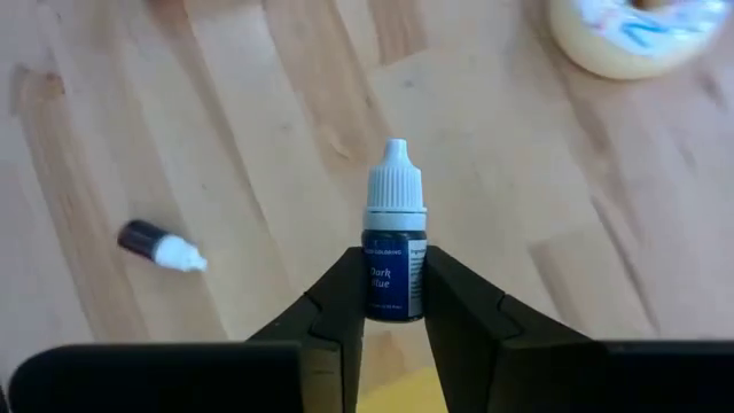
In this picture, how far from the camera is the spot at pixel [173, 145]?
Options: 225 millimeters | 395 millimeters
225 millimeters

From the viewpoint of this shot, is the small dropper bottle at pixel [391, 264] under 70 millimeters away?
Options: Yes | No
No

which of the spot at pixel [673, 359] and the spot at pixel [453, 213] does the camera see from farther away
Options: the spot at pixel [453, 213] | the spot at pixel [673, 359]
the spot at pixel [453, 213]

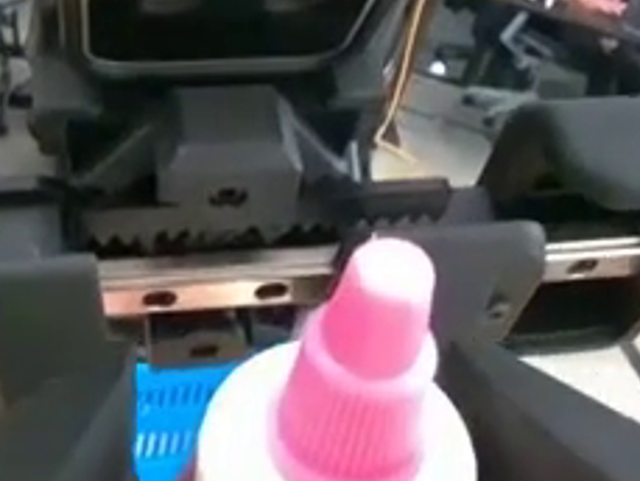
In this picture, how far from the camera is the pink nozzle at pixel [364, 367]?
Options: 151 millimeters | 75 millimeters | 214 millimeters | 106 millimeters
75 millimeters

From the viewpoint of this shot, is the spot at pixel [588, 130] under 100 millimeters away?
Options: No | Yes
No

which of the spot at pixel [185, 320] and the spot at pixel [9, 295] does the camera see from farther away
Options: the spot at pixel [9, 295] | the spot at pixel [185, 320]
the spot at pixel [185, 320]

